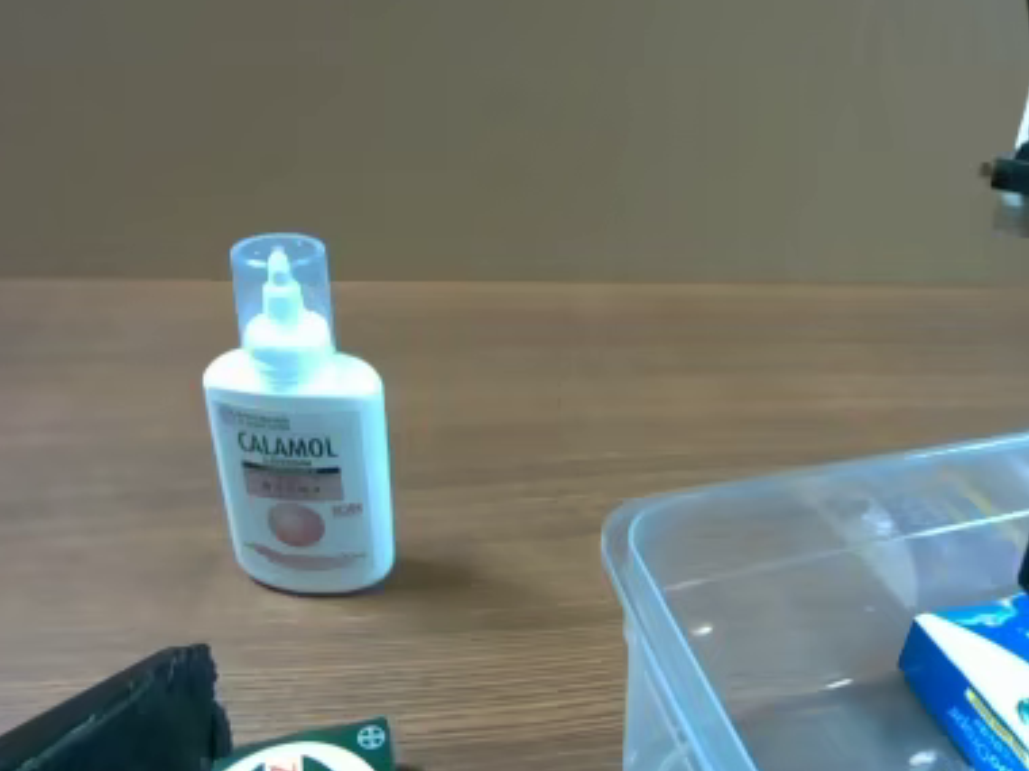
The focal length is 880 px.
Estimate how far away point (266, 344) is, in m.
0.29
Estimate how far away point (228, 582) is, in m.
0.34
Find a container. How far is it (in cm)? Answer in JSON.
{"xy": [792, 766], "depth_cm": 29.4}
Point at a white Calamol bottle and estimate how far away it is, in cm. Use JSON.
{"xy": [293, 393], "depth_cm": 29.4}
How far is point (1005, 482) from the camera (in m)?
0.30
